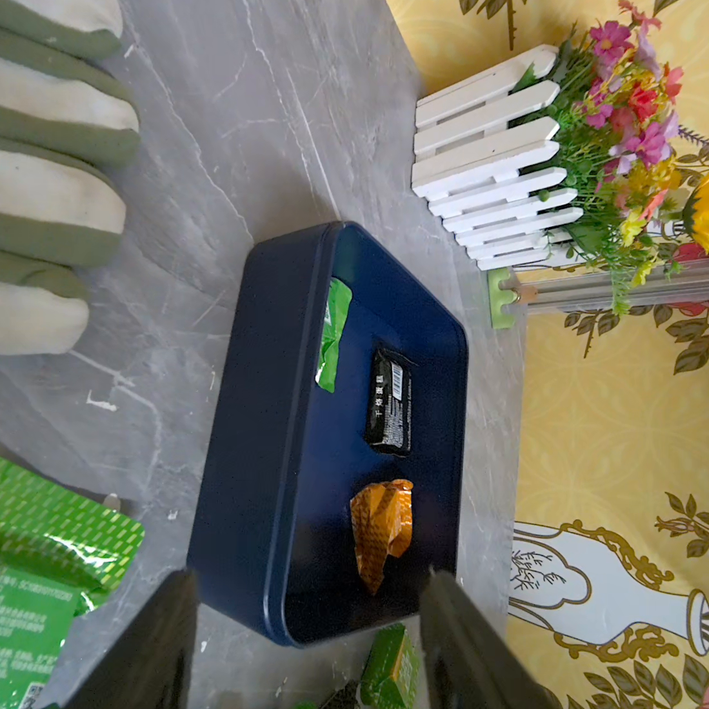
Prompt: Compute the distance along the gripper's forward axis from the finger tips to the bright green packet near (339,319).
Response: The bright green packet near (339,319): 208 mm.

Prompt: Compute the distance along the gripper's forward axis from the finger tips to the black packet near (386,434).
Response: Roughly 196 mm ahead of the tips.

Prompt: Is the gripper more to the left than the black packet near (386,434) is?
Response: yes

Prompt: How much lateral travel brings the tool tip in line with the bright green packet near (339,319)?
Response: That's 26 mm to the right.

